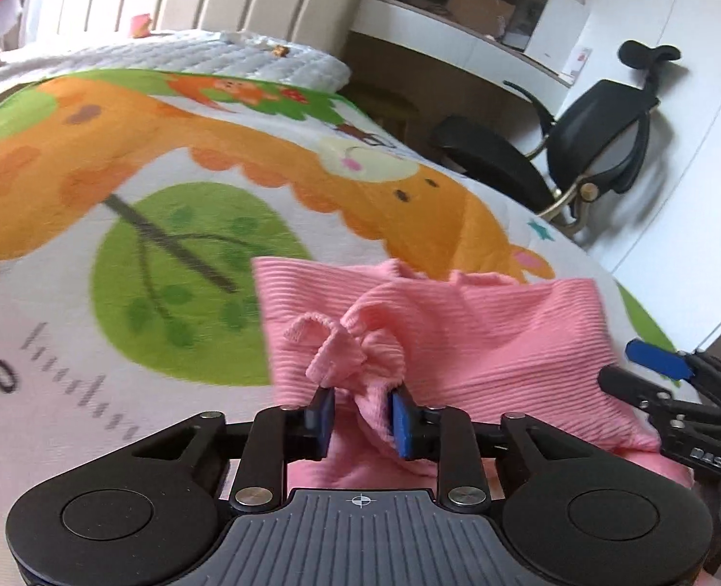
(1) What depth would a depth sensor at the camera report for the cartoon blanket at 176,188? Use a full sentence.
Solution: The cartoon blanket at 176,188 is at a depth of 20.9 centimetres.
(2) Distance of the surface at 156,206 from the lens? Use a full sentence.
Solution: Relative to the camera, the surface at 156,206 sits at a depth of 19.7 centimetres.
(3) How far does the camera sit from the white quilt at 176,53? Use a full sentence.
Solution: Judging by eye, the white quilt at 176,53 is 64.1 centimetres from the camera.
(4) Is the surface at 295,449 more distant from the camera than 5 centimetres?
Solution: yes
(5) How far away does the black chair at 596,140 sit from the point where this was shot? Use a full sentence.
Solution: The distance from the camera to the black chair at 596,140 is 76.8 centimetres.
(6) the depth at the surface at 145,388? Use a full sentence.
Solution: The photo places the surface at 145,388 at a depth of 14.6 centimetres.
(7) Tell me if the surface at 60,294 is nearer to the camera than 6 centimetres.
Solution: no
